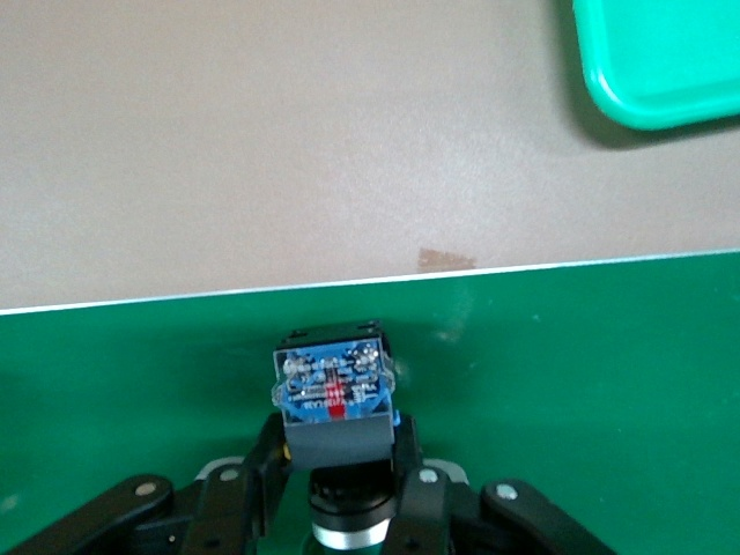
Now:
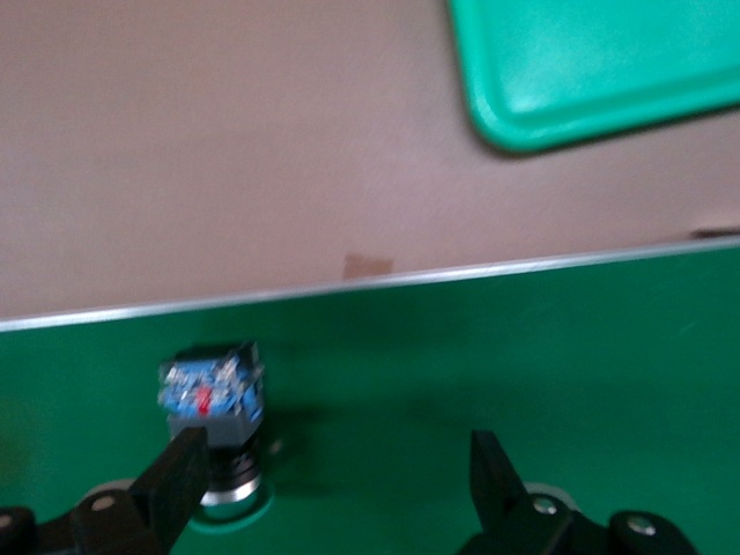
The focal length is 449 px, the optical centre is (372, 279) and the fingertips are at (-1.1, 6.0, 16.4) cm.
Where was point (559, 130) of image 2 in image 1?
[686, 109]
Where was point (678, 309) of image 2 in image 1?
out of view
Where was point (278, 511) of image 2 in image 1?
out of view
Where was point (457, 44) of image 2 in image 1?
[573, 10]
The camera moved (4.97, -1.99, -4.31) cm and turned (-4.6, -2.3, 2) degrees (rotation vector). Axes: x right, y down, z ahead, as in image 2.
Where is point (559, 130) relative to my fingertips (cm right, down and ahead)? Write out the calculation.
In image 1: (686, 109)
Lens distortion: small
Without the rotation = (686, 109) rotated by (4.6, 2.3, -2) degrees = (719, 48)
Parallax in x = 719 − 559 = 160 px
Pixels from centre = 719 − 372 = 347 px
Depth = (focal length × move right − pixels from centre × move ahead) / parallax = (449 × 4.97 − 347 × (-4.31)) / 160 = (2231.53 − (-1495.57)) / 160 = 3727.1 / 160 = 23.3 cm
Right of the camera = (x − centre x) × depth / focal length = (559 − 372) × 23.3 / 449 = 9.7 cm
Down from the camera = (y − centre y) × depth / focal length = (130 − 279) × 23.3 / 449 = -7.7 cm
Offset = (right, down, depth) − fingertips = (9.7, -7.7, 23.3) − (-1.1, 6.0, 16.4) = (10.8, -13.7, 6.9) cm
Between the fingers? no
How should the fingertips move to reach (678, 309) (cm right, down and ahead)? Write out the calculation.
In image 1: out of view, so can't triangulate
Depth ≈ 18.8 cm
Right of the camera = (x − centre x) × depth / focal length = (678 − 372) × 18.8 / 449 = 12.8 cm
Down from the camera = (y − centre y) × depth / focal length = (309 − 279) × 18.8 / 449 = 1.3 cm
Offset = (right, down, depth) − fingertips = (12.8, 1.3, 18.8) − (-1.1, 6.0, 16.4) = (13.9, -4.7, 2.4) cm
Between the fingers? no
